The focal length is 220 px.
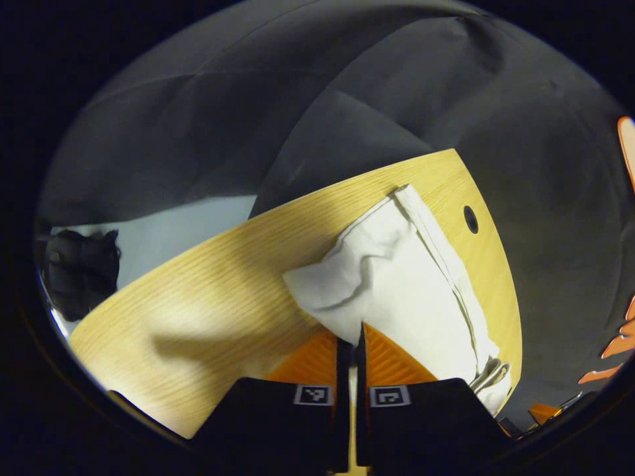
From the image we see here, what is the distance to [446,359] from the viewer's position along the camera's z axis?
6.41 inches

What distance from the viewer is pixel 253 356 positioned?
11.1 cm

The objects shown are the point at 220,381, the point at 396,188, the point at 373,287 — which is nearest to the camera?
the point at 220,381

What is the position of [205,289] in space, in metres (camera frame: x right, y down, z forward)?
(-0.070, 0.034, 0.114)

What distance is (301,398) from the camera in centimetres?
5.7

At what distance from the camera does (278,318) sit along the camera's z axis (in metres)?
0.127

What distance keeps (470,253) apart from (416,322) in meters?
0.185

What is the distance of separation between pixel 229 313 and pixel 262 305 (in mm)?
23

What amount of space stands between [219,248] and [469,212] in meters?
0.372

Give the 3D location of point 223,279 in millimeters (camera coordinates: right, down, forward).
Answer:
(-60, 29, 120)

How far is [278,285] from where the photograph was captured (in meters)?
0.135

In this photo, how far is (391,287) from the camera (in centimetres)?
16.0

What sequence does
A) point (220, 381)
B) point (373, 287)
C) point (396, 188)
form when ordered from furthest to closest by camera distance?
1. point (396, 188)
2. point (373, 287)
3. point (220, 381)

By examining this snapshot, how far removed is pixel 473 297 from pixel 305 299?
0.224 m

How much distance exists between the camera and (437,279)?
0.619 ft

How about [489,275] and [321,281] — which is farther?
[489,275]

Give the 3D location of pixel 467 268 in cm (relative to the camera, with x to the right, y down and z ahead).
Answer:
(21.4, 5.0, 24.5)

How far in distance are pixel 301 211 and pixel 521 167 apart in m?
0.423

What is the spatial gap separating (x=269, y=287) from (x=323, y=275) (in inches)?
1.47

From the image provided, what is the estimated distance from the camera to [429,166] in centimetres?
26.9

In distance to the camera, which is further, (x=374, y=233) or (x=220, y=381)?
(x=374, y=233)

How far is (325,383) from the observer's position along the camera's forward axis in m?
0.072

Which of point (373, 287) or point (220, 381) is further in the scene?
point (373, 287)
